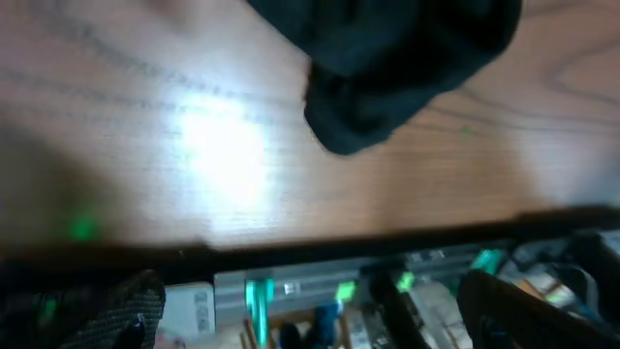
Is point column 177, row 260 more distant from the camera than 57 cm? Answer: No.
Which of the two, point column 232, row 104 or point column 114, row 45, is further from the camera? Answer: Point column 232, row 104.
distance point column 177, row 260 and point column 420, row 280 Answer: Approximately 23.2 cm.
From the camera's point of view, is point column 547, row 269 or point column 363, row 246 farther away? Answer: Point column 547, row 269.
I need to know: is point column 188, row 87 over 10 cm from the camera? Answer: Yes.
